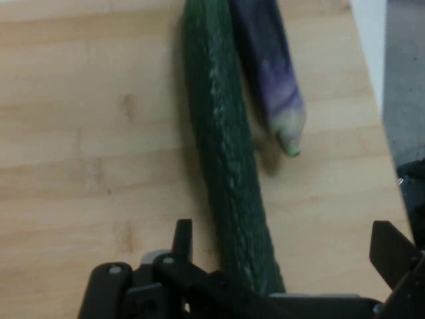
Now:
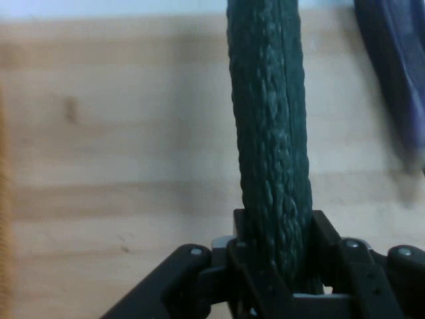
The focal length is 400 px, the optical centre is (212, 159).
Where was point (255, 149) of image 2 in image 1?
moved
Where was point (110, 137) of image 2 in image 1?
out of view
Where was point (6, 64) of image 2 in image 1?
out of view
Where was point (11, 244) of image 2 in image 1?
out of view
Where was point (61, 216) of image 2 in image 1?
out of view
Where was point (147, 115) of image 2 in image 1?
out of view
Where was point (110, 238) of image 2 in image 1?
out of view
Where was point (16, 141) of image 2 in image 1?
out of view
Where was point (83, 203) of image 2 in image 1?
out of view
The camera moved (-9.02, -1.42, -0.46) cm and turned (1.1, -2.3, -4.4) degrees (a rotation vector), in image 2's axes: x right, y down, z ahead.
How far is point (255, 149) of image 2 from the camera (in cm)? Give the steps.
In image 1: it moved, so can't triangulate
Depth by eye ≈ 15.9 cm
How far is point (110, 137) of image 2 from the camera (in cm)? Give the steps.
In image 1: out of view, so can't triangulate
Depth by eye ≈ 31.0 cm
